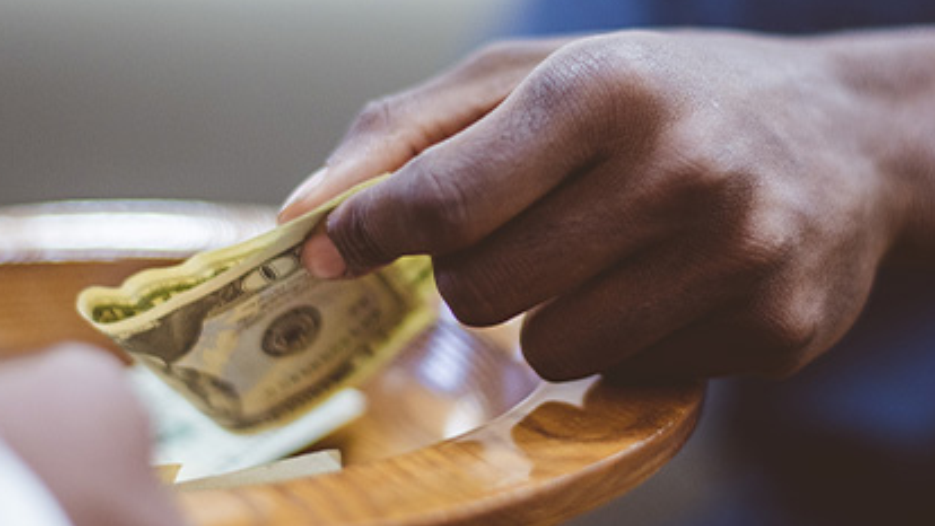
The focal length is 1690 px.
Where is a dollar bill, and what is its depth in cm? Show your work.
Pixel: (260, 323)
Opposite edges: (98, 328), (432, 314)
Size in the image = √((432 - 98)² + (328 - 314)²) = 334 px
True size ≈ 8.2 cm
Distance from the camera = focal length · true size / size in the image = 1690 · 8.2 / 334 = 41.5 cm
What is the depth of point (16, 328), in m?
0.496
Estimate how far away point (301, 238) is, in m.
0.382
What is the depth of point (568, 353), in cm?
38.3
